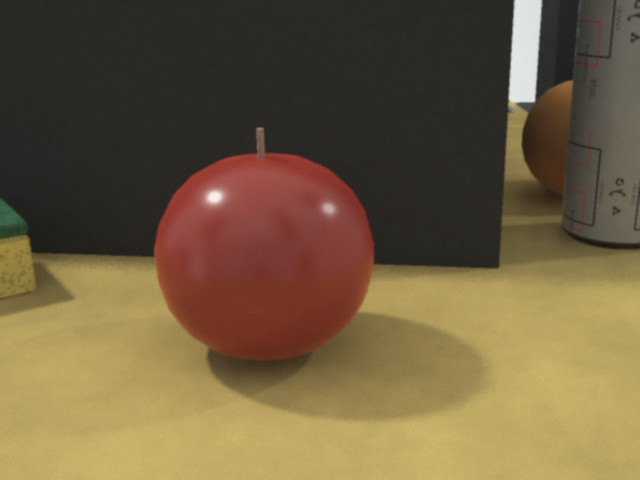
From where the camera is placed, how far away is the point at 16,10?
364mm

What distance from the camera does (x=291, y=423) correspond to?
0.247 meters

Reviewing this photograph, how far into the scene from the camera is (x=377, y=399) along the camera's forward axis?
0.852 feet

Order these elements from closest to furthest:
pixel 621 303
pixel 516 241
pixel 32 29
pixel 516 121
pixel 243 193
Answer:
pixel 243 193 → pixel 621 303 → pixel 32 29 → pixel 516 241 → pixel 516 121

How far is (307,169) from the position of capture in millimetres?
270

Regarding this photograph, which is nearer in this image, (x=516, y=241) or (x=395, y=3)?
(x=395, y=3)

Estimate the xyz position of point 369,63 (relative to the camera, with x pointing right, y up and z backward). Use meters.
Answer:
(0.022, 0.078, -0.349)

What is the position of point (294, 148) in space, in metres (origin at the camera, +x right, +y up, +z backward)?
(-0.012, 0.043, -0.366)

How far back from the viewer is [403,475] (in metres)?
0.220

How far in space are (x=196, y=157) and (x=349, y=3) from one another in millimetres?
101

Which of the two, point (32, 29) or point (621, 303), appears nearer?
point (621, 303)

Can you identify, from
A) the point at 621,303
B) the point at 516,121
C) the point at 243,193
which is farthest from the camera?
the point at 516,121

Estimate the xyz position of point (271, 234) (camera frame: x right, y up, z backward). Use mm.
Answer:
(-15, 2, -249)

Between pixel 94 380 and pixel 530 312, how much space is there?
173 millimetres

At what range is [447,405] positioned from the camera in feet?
0.838

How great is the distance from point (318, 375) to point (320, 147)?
12.6 cm

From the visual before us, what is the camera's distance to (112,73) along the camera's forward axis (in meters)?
0.367

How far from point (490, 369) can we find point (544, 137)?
21.7 centimetres

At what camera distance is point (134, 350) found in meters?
0.297

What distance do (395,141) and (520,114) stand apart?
0.440 m

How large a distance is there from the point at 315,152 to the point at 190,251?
0.126 meters

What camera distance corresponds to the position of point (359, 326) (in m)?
0.313

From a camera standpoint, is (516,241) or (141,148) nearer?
(141,148)
